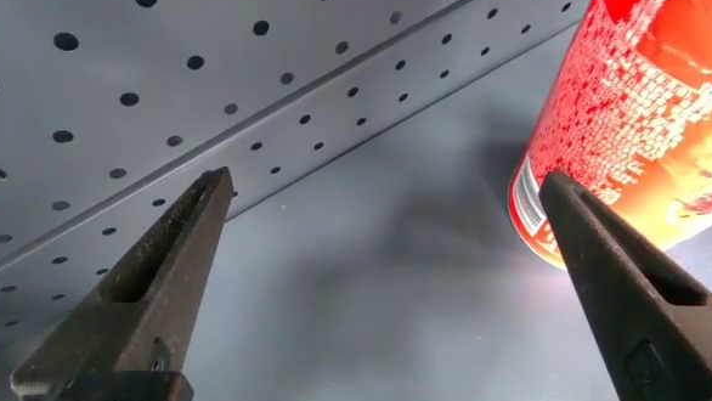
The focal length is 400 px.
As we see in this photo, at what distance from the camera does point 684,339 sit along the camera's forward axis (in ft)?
0.23

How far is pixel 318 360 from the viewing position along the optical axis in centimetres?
16.9

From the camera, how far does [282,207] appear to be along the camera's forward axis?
7.93 inches

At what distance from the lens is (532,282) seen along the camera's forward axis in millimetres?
168

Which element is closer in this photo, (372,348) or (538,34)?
(372,348)

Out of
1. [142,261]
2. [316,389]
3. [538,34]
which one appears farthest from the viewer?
[538,34]

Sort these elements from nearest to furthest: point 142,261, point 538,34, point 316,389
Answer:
1. point 142,261
2. point 316,389
3. point 538,34

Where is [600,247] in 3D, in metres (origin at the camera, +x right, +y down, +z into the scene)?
(0.059, 0.011, 0.094)

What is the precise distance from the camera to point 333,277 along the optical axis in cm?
18.3

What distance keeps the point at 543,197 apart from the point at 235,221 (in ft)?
0.48

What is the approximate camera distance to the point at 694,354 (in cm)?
6.8

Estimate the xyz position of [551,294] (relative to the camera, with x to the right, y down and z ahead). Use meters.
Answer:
(0.081, 0.039, 0.164)

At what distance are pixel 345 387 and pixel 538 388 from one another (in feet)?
0.25

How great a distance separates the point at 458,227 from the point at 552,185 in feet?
0.22

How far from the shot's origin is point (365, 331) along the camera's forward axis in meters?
0.17

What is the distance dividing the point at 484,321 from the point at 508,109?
108 mm

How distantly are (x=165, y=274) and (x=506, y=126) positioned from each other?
0.17 meters

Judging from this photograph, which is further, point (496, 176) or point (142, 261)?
point (496, 176)

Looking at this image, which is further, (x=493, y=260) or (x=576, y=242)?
(x=493, y=260)

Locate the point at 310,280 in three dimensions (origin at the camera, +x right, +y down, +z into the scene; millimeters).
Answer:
(-21, 37, 184)

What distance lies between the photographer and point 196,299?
0.331 ft

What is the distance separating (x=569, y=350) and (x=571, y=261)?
0.07 m

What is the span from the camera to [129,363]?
0.07 meters
